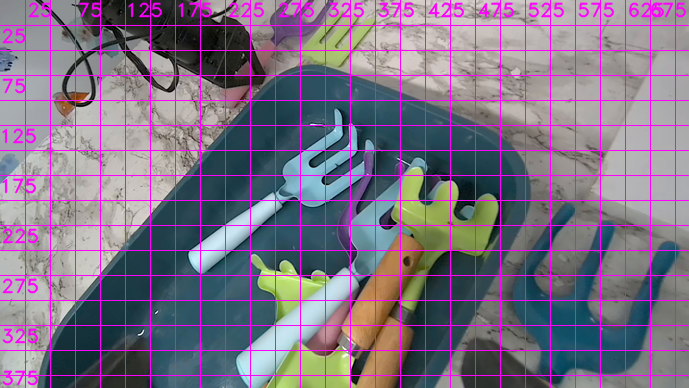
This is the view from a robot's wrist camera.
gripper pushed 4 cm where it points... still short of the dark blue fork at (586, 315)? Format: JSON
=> {"value": true}
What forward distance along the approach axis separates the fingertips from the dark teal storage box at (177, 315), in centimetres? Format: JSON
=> {"value_cm": 17.0}
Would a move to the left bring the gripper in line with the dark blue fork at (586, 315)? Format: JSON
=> {"value": false}
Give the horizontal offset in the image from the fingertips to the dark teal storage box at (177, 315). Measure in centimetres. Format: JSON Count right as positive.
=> {"right_cm": -11.6}
